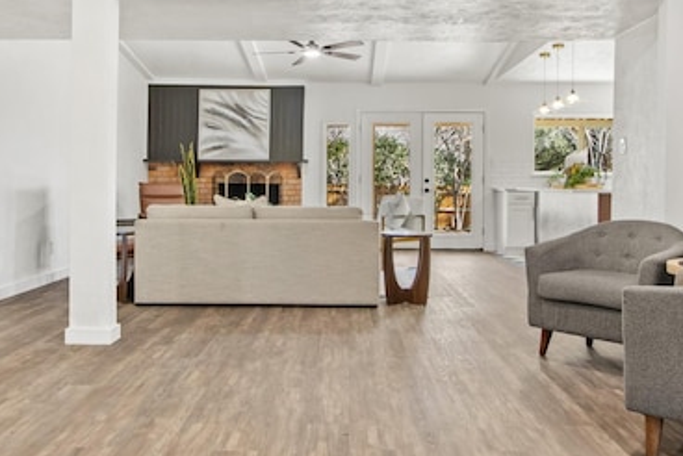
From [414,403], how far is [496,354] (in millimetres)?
1126

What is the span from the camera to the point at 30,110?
652 centimetres

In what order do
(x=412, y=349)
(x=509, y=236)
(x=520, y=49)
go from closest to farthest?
1. (x=412, y=349)
2. (x=520, y=49)
3. (x=509, y=236)

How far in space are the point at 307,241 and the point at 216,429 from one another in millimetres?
2898

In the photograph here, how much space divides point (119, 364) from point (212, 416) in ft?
3.65

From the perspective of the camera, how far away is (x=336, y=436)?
284cm

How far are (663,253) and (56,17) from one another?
432 cm

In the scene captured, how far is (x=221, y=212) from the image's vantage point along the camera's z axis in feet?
19.1

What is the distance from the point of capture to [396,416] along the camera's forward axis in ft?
10.2

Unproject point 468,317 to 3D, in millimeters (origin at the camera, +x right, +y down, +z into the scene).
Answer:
(975, 686, 5451)

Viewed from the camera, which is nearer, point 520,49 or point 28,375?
point 28,375

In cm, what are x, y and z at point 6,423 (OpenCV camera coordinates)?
(-141, 82, 296)

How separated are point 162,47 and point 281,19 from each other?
487 cm

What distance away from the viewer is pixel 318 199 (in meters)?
10.8

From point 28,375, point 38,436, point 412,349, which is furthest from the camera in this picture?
point 412,349

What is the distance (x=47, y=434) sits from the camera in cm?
282

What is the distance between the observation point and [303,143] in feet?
35.3

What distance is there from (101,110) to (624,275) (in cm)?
333

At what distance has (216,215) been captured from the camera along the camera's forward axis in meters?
5.78

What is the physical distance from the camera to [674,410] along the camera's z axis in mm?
2508

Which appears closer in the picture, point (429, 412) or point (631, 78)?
point (429, 412)

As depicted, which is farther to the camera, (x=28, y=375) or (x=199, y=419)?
(x=28, y=375)

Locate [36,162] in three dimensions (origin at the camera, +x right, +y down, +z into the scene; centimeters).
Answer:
(-298, -65, 672)
